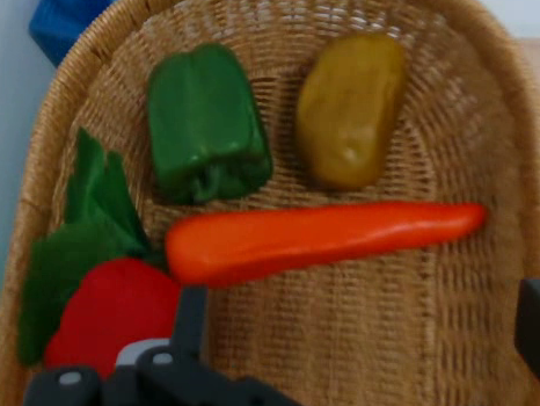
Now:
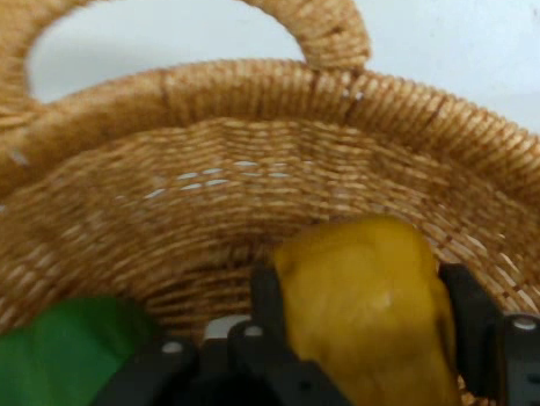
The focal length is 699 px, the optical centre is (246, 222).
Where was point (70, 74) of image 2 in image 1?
out of view
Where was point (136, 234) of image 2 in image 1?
[249, 45]
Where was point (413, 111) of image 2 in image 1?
out of view
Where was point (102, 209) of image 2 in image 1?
[236, 21]
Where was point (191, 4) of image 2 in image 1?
out of view
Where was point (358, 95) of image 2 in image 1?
out of view
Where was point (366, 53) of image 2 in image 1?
out of view
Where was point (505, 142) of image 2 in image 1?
out of view
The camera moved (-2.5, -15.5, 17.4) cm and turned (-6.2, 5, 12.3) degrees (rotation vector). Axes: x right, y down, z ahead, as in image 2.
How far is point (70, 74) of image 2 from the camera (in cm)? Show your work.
Same point in image 1: out of view, so can't triangulate
Depth by eye ≈ 30.9 cm
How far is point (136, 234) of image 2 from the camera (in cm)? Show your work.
Same point in image 1: (249, 45)
Lens distortion: small
Corrected for the turn = (249, 45) rotated by (6.2, -5, -12.3) degrees = (140, -29)
Disparity in y = -29 − 234 = -263 px
Pixels from centre = -29 − 222 = -251 px
Depth = (focal length × move down − pixels from centre × move ahead) ÷ disparity = (699 × (-15.5) − (-251) × 17.4) ÷ (-263) = (-10834.5 − (-4367.4)) ÷ (-263) = -6467.1 ÷ (-263) = 24.6 cm
